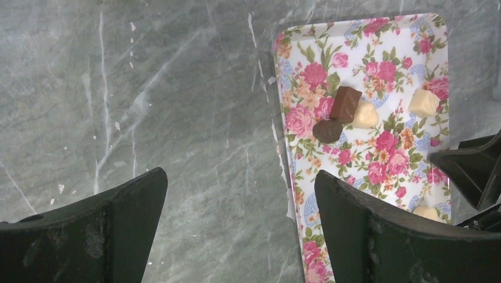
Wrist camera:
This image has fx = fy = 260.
> Of the right or left border of the picture, which does the brown block seen at (345, 104) sit nearer to?
right
> Do you disagree or agree: the gripper isn't to the right of the brown block seen at (345, 104) in the wrist camera image.
agree
